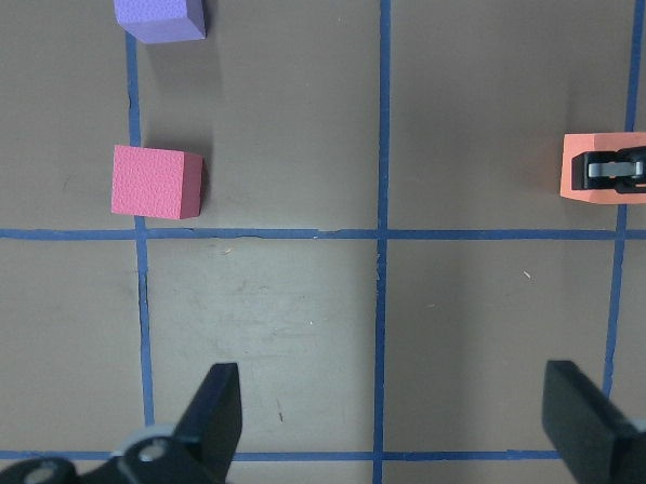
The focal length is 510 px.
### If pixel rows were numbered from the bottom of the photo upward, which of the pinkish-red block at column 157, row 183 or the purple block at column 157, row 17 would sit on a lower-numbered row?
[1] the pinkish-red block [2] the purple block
1

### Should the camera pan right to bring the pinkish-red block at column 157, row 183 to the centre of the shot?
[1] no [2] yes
1

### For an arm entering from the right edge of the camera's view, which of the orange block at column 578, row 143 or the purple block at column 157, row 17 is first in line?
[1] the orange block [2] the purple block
1

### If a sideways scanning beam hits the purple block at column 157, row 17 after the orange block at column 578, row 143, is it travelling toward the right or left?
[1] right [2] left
2

